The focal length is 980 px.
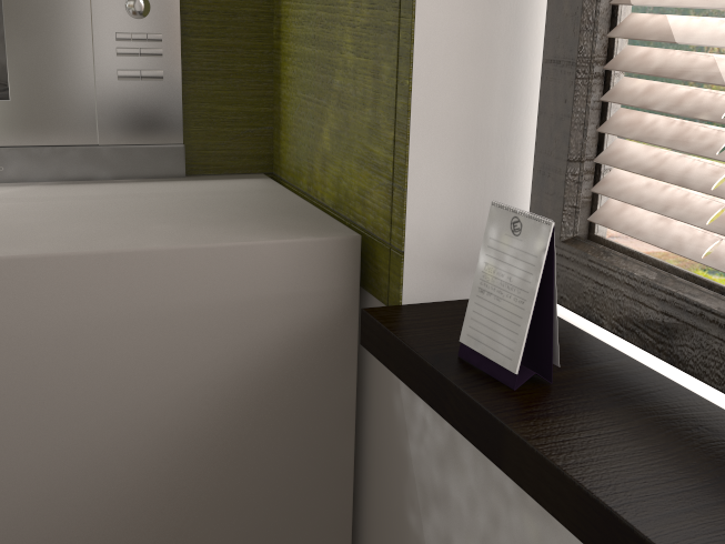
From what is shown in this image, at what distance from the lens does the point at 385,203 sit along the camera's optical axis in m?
1.26

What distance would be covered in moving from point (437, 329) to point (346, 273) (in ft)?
0.66

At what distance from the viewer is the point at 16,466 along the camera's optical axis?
1212 mm

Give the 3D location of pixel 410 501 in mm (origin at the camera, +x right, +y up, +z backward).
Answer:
(62, -296, -1259)

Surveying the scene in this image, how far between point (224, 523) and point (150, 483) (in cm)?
12

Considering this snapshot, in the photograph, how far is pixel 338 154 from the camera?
1.41 meters

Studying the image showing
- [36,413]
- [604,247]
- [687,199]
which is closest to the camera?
[687,199]

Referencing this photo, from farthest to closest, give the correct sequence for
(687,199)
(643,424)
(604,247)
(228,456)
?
(228,456)
(604,247)
(687,199)
(643,424)

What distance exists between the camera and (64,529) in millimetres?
1255

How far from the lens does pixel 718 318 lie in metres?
0.92

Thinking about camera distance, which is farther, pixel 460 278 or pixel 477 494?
pixel 460 278

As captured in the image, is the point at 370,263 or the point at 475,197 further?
the point at 370,263

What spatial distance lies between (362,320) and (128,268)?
29 centimetres

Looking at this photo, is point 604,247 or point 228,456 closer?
point 604,247

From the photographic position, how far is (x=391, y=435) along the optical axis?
1303mm

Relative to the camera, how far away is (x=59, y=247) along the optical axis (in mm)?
1189

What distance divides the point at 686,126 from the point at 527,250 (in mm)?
226

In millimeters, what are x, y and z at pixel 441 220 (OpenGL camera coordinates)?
(99, 64, -1228)

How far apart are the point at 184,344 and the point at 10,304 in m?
0.21

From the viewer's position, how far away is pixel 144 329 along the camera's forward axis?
4.02 ft

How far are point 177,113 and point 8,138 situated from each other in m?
0.26

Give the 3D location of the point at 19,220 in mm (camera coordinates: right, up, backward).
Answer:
(-448, 67, -1314)

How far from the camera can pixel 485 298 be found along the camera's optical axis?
1.03m
